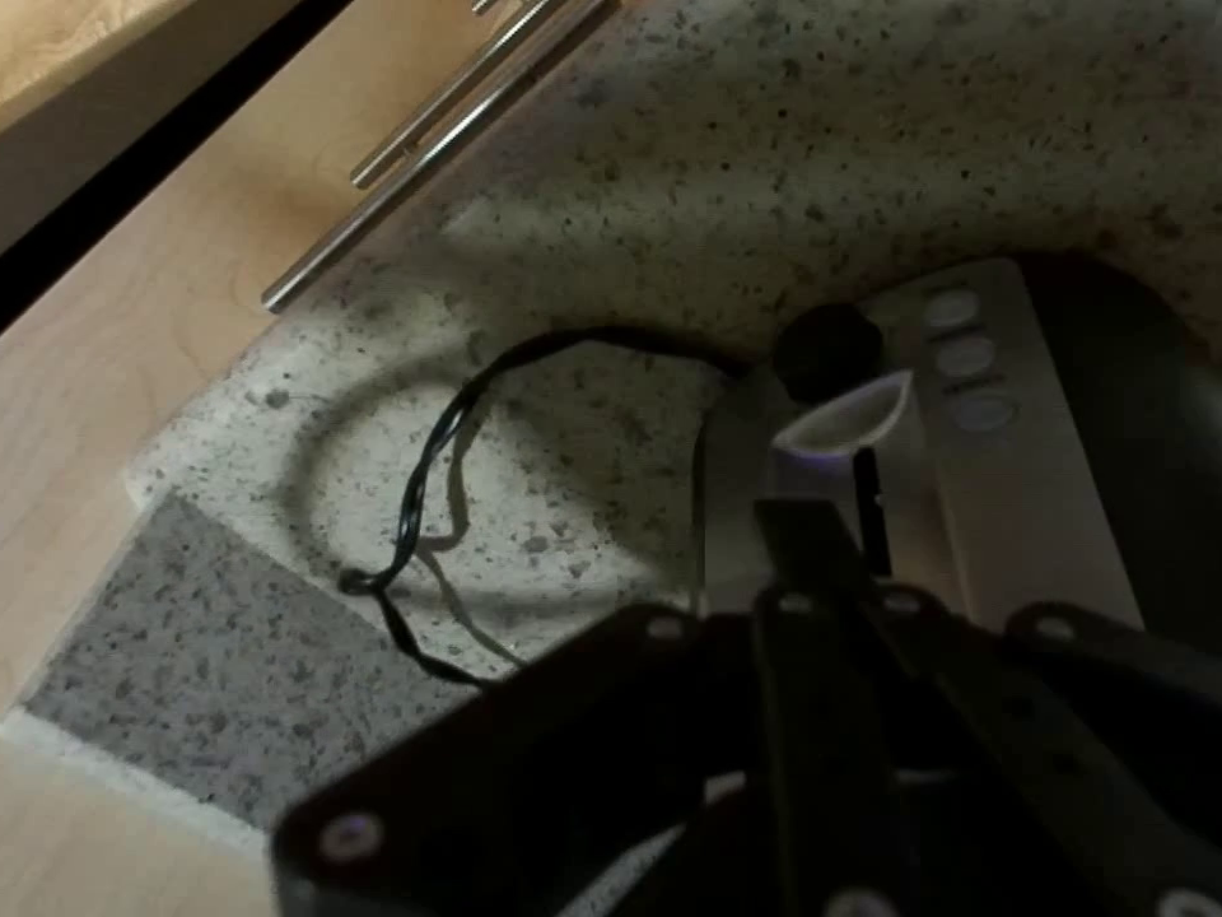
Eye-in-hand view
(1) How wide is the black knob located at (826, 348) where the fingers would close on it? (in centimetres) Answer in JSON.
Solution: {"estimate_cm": 2.9}
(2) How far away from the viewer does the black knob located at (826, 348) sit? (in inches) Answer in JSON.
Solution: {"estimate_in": 9.6}
